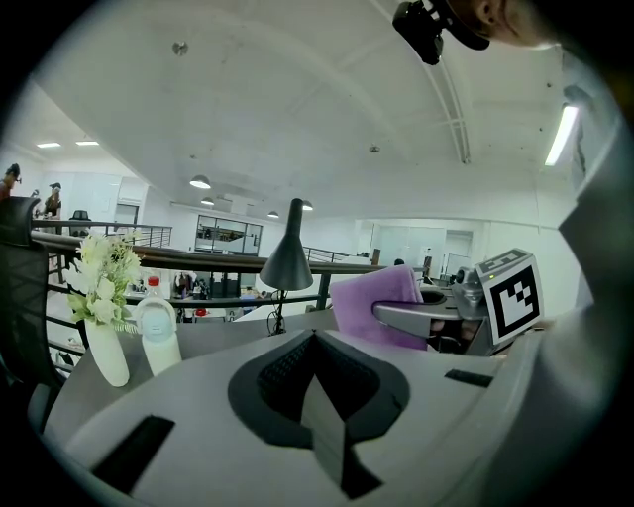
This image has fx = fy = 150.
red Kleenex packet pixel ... not in frame
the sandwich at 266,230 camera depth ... not in frame
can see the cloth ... yes
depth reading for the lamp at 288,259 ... 0.38 m
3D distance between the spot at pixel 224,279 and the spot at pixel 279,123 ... 7.10 m
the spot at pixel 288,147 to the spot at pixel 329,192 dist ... 2.37 m
